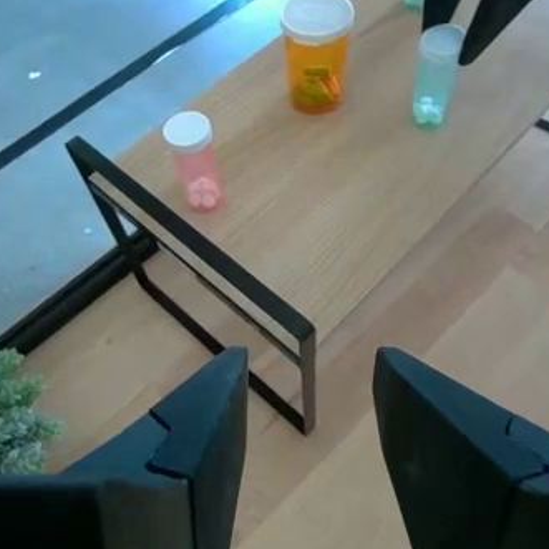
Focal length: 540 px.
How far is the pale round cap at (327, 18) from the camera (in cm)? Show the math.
Physical span: about 4.3 cm
Edge pixels: (282, 18), (354, 18)
Span in the image = 354 - 282 = 72 px
Distance = focal length * physical span / span in the image = 540 * 4.3 / 72 = 32.2 cm
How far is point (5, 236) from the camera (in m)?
1.468
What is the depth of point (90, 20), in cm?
193.6
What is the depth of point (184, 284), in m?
0.482
